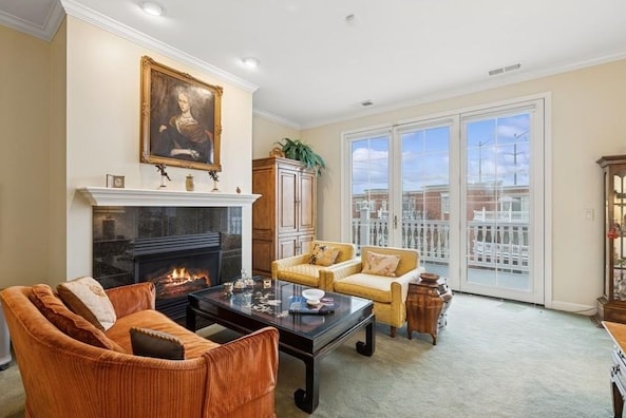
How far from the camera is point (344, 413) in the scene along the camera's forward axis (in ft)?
5.98

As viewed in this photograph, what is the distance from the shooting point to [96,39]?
270 centimetres

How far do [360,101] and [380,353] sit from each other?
3763 mm

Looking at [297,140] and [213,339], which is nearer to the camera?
[213,339]

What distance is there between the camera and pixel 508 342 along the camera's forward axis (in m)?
2.81

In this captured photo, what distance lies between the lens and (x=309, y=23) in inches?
109

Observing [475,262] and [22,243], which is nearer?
[22,243]

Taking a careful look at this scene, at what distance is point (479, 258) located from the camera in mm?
4254

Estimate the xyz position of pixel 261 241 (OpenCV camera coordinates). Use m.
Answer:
(-0.82, 0.51, 4.71)

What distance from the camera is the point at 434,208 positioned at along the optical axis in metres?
4.58

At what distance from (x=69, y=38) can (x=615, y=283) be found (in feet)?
18.8

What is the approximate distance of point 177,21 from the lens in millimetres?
2751

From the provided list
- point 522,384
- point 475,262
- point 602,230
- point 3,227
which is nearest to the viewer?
point 522,384

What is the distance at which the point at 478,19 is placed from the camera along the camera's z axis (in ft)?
8.84

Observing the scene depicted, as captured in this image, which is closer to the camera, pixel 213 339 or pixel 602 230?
pixel 213 339

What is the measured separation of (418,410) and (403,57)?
338 centimetres

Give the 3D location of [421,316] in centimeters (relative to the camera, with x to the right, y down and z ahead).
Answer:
(101, 100, 279)

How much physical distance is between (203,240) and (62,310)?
2168mm

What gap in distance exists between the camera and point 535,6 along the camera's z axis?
2.53m

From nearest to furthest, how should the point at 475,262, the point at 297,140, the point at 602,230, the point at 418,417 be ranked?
1. the point at 418,417
2. the point at 602,230
3. the point at 475,262
4. the point at 297,140

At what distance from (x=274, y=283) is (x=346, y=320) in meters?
1.10

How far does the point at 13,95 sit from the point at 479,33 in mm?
4444

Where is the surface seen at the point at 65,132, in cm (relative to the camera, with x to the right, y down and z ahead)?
(-214, -66, 256)
